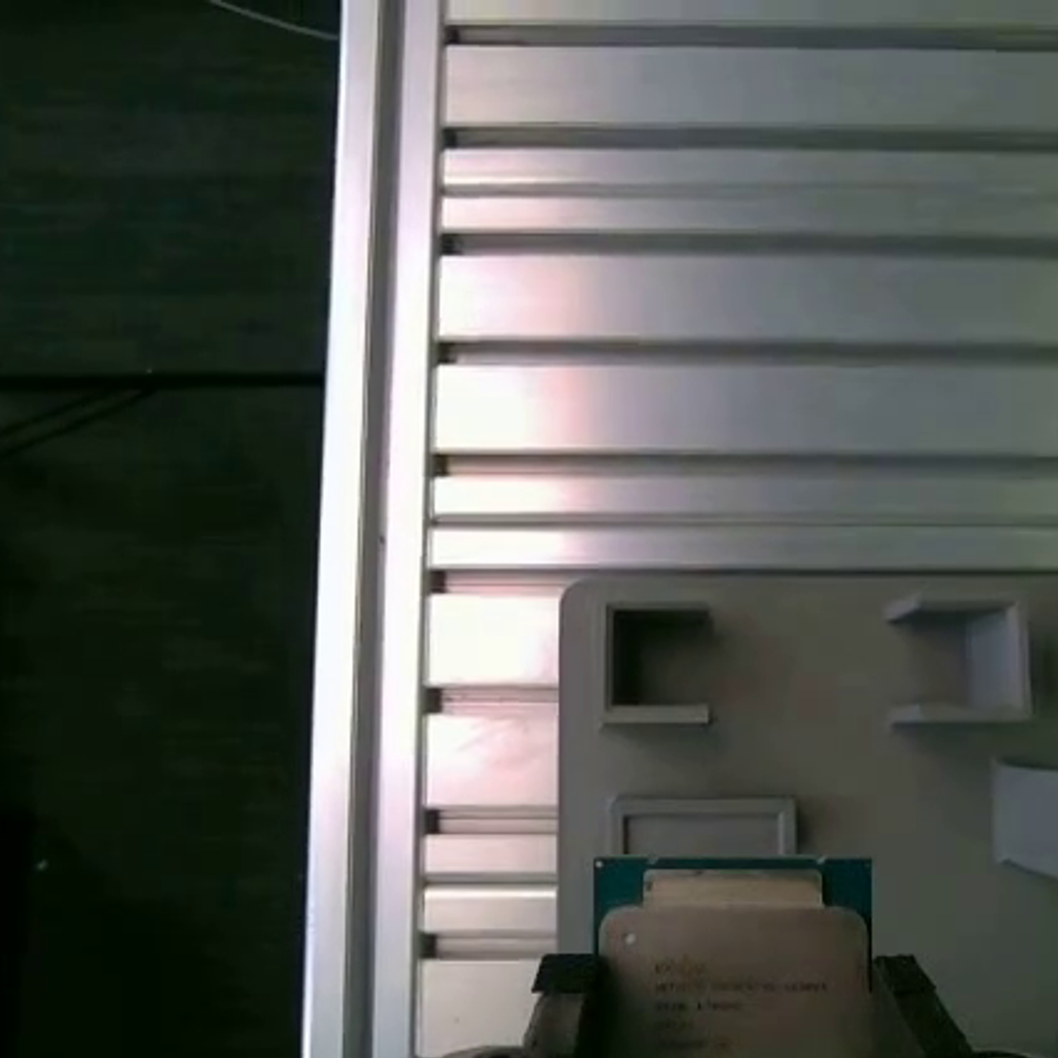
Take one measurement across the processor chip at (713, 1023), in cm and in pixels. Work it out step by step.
Actual size ≈ 4.0 cm
Edge pixels: (609, 1023), (868, 1023)
Size in the image = 868 - 609 = 259 px
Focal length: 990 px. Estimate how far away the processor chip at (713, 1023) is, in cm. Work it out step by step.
Distance from the camera = focal length × actual size / size in the image = 990 × 4.0 / 259 = 15.3 cm
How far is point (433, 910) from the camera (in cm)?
32.2
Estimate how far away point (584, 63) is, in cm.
35.4
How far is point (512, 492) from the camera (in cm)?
33.7
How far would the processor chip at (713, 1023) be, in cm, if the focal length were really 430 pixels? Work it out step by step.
Distance from the camera = focal length × actual size / size in the image = 430 × 4.0 / 259 = 6.6 cm
